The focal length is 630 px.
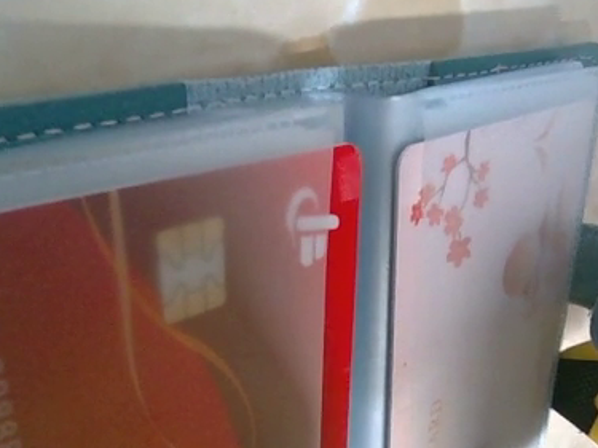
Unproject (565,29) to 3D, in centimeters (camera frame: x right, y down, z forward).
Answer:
(5.6, -4.1, 13.3)

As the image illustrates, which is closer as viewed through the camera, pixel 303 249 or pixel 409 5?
pixel 303 249

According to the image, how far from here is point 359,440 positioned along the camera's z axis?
101mm

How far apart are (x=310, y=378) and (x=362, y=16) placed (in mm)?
54

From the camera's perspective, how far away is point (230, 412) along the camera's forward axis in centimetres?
7.7

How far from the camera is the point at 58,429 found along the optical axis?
63mm

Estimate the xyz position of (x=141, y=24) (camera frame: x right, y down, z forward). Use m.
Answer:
(-0.018, -0.022, 0.075)

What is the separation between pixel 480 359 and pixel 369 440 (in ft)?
0.100

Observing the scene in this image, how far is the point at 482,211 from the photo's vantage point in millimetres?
105

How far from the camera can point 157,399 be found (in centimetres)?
7.0

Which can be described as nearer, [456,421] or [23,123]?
[23,123]

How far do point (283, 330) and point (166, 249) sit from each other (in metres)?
0.022

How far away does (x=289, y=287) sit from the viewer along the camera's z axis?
7.9 centimetres

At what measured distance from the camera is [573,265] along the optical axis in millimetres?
137

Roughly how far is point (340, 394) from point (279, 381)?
0.014 meters

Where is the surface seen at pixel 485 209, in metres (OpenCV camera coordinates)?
(0.032, -0.002, 0.105)

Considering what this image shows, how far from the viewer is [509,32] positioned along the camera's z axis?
0.121 m

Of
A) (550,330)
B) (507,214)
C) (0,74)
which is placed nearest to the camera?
(0,74)

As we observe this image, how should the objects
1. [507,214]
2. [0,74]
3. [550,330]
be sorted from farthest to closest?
[550,330] > [507,214] > [0,74]

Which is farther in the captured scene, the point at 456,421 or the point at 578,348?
the point at 578,348

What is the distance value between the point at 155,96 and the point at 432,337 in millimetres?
59

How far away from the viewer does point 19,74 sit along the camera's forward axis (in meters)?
0.068
